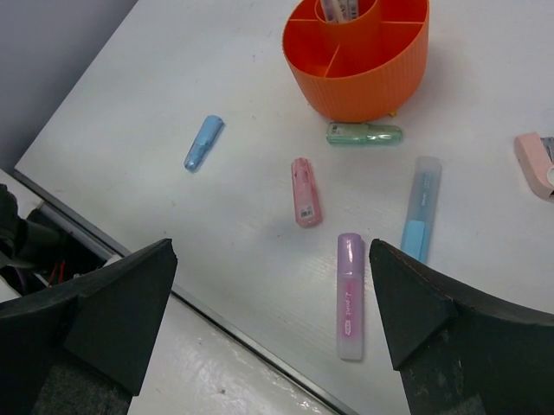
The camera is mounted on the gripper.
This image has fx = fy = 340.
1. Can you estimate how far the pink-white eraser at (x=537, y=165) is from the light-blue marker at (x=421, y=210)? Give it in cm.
around 10.5 centimeters
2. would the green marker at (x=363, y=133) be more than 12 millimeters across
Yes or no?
yes
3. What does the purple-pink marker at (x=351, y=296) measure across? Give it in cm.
around 2.4 centimeters
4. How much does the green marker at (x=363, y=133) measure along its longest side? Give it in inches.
around 3.3 inches
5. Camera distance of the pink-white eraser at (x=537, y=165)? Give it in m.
around 0.299 meters
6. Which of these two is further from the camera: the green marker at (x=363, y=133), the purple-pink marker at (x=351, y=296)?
the green marker
